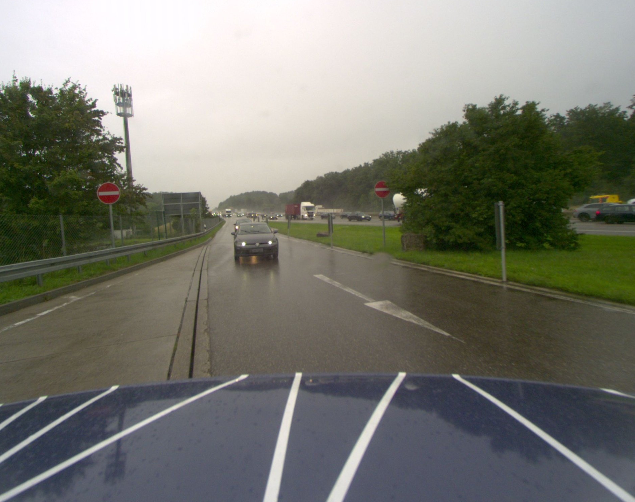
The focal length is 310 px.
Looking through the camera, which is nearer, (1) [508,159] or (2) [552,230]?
(1) [508,159]

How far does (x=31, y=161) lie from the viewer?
43.3 ft

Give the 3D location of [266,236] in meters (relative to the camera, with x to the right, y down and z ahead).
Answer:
(-2.08, -0.60, 12.16)

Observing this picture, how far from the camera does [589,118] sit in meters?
80.9

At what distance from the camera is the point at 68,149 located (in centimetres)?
1410

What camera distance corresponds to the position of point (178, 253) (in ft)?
49.1

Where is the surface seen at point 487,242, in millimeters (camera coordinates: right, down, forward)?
(5669, -343, 10662)

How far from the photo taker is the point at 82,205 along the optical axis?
1321 centimetres

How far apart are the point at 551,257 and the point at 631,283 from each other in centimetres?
347

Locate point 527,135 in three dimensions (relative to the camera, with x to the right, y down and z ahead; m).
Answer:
(6.52, -3.61, 9.63)

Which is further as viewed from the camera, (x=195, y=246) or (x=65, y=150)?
(x=195, y=246)

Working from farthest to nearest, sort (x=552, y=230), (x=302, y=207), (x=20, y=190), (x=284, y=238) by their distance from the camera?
(x=302, y=207) > (x=284, y=238) > (x=20, y=190) > (x=552, y=230)

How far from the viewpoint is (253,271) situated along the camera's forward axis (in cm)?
1137

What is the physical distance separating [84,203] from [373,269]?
14486 mm

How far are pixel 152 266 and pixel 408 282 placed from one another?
30.0ft

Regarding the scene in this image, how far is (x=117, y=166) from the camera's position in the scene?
53.4ft

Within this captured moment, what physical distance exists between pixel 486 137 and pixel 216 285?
10705 mm

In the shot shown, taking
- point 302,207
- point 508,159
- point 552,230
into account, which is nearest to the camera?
point 508,159

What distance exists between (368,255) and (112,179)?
13990 mm

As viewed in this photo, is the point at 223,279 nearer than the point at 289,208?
Yes

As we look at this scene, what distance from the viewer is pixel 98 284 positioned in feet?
26.5

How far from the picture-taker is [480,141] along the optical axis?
405 inches

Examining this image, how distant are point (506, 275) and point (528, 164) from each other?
15.1 ft
